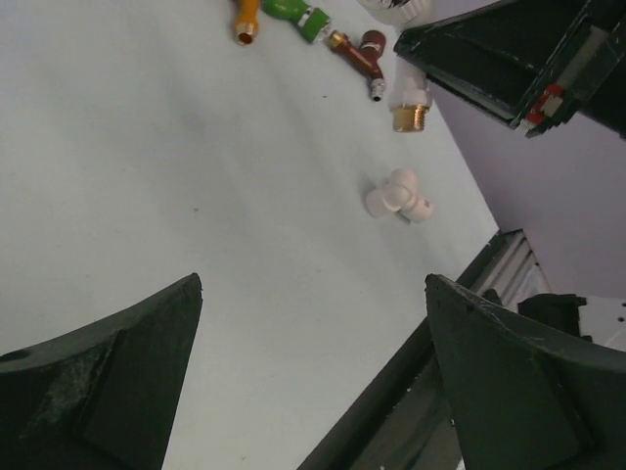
**Is distance camera to the surface at (x=535, y=201) smaller than 1 m?**
Yes.

**From the camera's point of view, is the surface at (x=117, y=46) more than 0.6 m away?**
No.

**Camera distance of the surface at (x=504, y=109)?**
0.207 m.

**Between the surface at (x=303, y=305) and the surface at (x=608, y=80), which is at greater depth?**
The surface at (x=303, y=305).

